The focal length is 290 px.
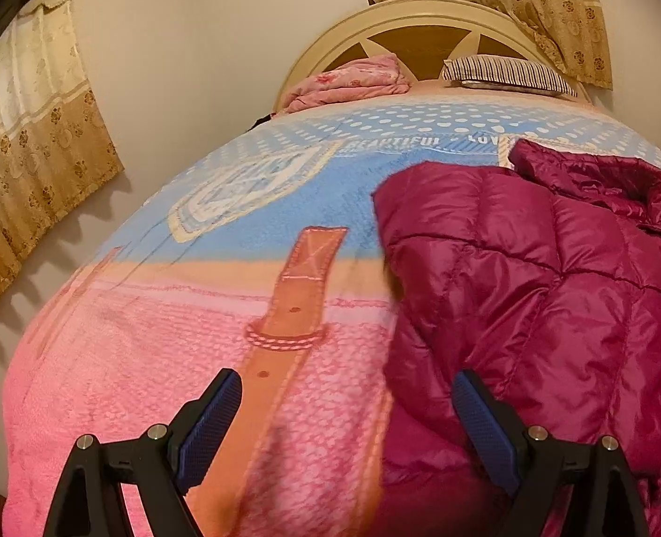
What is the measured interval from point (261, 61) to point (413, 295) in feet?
6.55

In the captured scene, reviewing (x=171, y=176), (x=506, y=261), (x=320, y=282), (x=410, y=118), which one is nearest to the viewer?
(x=506, y=261)

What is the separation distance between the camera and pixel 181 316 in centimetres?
23.9

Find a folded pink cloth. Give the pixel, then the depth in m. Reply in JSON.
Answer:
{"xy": [348, 84], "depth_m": 1.071}

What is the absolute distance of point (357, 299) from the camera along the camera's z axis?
8.04 inches

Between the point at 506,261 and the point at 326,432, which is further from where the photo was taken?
the point at 326,432

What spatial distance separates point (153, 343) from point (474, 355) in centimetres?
25.0

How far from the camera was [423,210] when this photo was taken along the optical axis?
14.8cm

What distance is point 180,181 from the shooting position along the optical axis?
2.358 feet

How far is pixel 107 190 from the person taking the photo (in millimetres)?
1149

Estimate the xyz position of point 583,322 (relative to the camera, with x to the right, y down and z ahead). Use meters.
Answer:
(0.099, 0.019, 0.079)

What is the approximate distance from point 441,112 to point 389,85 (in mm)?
566

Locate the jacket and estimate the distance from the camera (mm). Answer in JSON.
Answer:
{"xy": [554, 288], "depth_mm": 95}

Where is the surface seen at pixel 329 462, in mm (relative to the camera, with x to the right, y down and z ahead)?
(-1, 96, 120)

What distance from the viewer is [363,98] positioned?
1057 mm

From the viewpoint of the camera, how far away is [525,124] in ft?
1.53

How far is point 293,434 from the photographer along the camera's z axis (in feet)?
0.45

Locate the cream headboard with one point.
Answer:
(413, 20)

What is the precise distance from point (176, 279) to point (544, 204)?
338mm

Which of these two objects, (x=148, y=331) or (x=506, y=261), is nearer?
(x=506, y=261)

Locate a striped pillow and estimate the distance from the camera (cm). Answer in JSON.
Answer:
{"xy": [507, 74], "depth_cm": 87.3}
